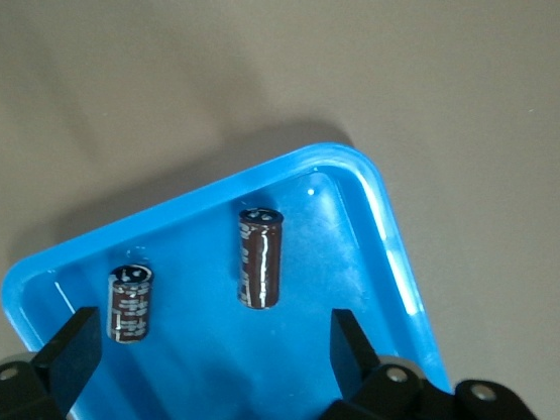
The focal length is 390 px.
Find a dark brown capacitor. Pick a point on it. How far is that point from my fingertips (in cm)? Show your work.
Where the fingertips would meet: at (215, 329), depth: about 16.4 cm
Dark brown capacitor: at (260, 223), depth: about 24.1 cm
Ahead = object depth - fingertip depth = 24.1 - 16.4 = 7.7 cm
Right of the fingertips: about 2.3 cm
Down from the fingertips: about -3.7 cm
Total distance = sqrt(ahead^2 + right^2 + down^2) = sqrt(7.7^2 + 2.3^2 + (-3.7)^2) = 8.8 cm
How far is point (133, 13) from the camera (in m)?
0.238
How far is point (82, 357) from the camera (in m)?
0.134
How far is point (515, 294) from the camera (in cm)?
28.5
